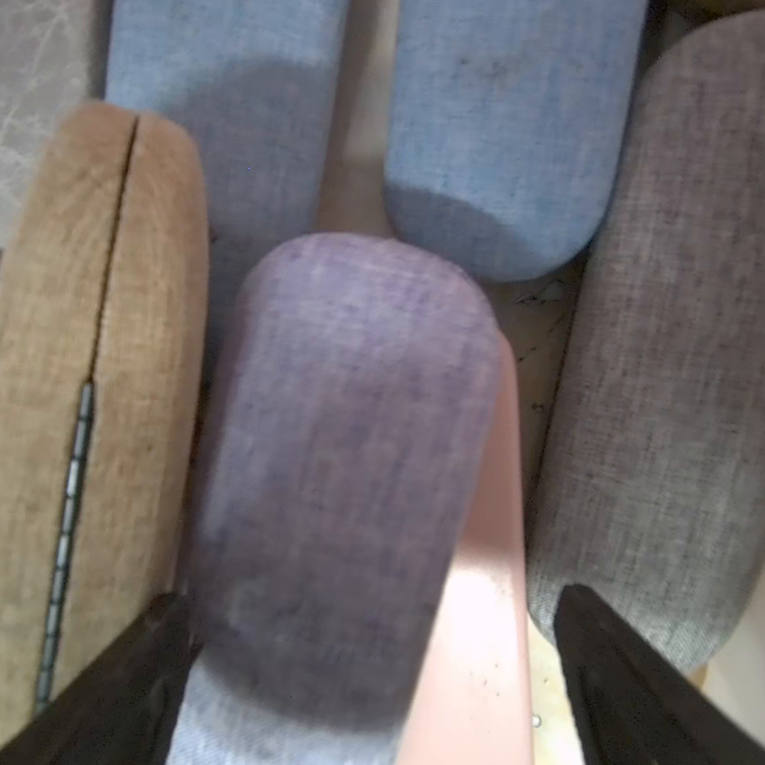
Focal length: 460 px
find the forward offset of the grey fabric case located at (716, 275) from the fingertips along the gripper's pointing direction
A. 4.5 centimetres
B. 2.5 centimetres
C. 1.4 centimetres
A
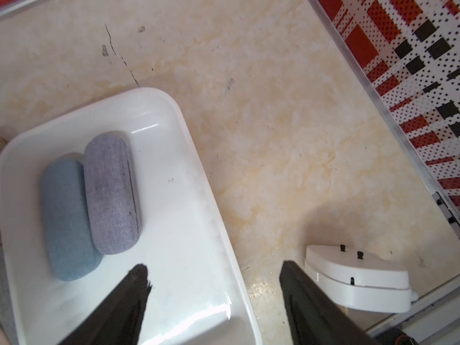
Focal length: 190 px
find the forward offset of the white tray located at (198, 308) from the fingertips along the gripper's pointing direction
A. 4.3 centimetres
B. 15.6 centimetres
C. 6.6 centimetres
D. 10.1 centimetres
D
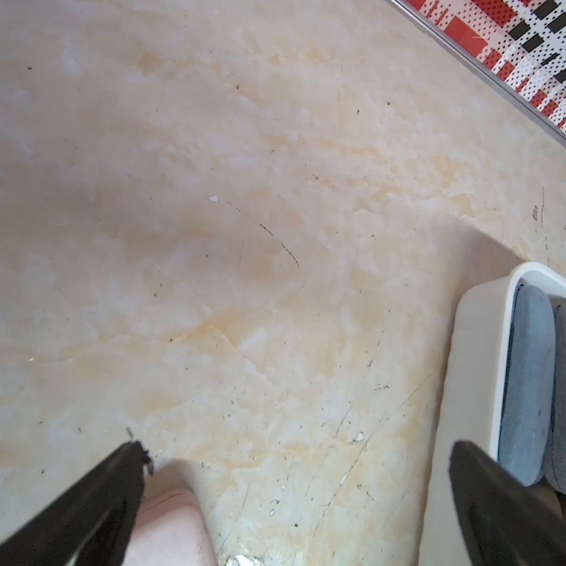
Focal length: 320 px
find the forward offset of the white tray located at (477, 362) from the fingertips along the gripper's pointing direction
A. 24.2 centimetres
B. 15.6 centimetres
B
